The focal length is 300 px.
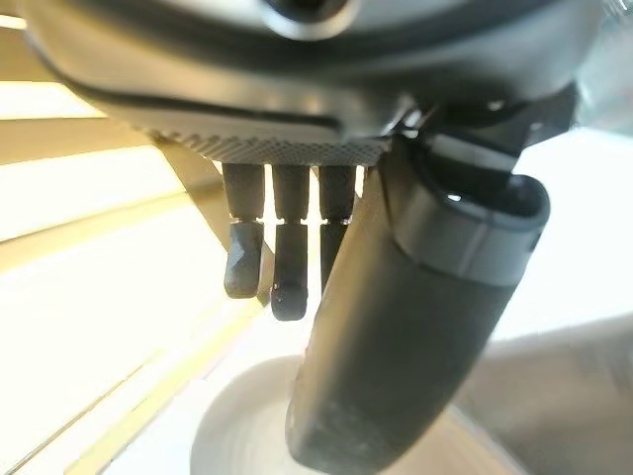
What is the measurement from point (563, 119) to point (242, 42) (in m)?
0.054

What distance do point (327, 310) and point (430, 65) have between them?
0.053 meters

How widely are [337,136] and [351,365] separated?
5.1cm

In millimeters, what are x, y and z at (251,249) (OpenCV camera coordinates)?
(-33, 0, 131)

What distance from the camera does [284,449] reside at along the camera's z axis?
8.04 inches

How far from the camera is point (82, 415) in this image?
0.411 m

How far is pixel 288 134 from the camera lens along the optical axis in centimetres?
6.2

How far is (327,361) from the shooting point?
77 millimetres

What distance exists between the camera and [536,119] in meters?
0.052

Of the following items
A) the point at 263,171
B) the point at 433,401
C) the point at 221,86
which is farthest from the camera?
the point at 263,171

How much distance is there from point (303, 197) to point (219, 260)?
607mm

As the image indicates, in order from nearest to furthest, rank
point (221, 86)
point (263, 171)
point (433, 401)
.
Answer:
point (221, 86) < point (433, 401) < point (263, 171)

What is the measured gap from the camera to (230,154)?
0.077 meters

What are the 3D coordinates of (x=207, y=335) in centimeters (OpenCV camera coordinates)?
(-23.8, 16.8, 59.7)

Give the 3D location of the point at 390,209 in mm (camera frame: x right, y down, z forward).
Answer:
(11, -7, 57)

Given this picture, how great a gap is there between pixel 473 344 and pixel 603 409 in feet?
0.540

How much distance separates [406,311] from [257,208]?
88 millimetres

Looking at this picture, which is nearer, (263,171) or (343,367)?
(343,367)

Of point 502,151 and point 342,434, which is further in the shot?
point 342,434

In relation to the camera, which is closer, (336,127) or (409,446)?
(336,127)

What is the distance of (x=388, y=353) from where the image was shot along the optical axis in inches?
2.60

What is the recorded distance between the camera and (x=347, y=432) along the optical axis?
0.085 metres

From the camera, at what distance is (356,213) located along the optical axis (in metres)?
0.068
